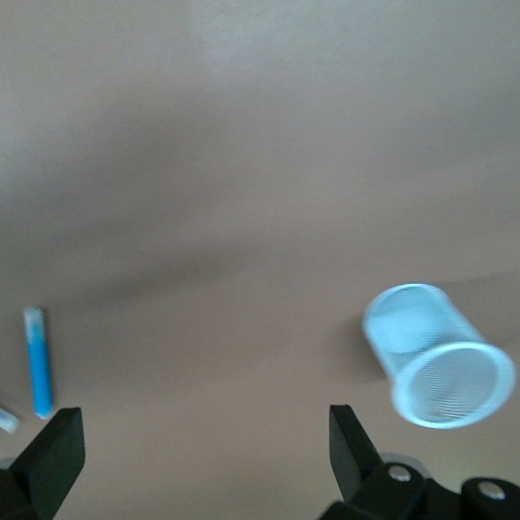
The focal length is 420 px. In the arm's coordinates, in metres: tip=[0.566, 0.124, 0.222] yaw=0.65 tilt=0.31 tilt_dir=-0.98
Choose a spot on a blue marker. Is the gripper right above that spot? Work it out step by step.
Blue marker: pixel (38, 363)
Spot straight below the gripper: (223, 221)
Error right in the picture ≈ -0.192 m
Error up in the picture ≈ -0.147 m
Picture right, in the arm's axes = (cos(yaw), sin(yaw)) = (cos(0.65), sin(0.65)) = (0.796, 0.605)
Picture up, in the arm's axes = (-sin(yaw), cos(yaw)) = (-0.605, 0.796)
Move = error right × picture right + error up × picture up = -0.192 × (0.796, 0.605) + (-0.147) × (-0.605, 0.796) = (-0.064, -0.233) m
New position = tip + move = (0.566, 0.124) + (-0.064, -0.233) = (0.502, -0.109) m
Length of the move = √((-0.064)² + (-0.233)²) = 0.242 m
Lined up (within 0.02 m)? 0.242 ≥ 0.02, so no
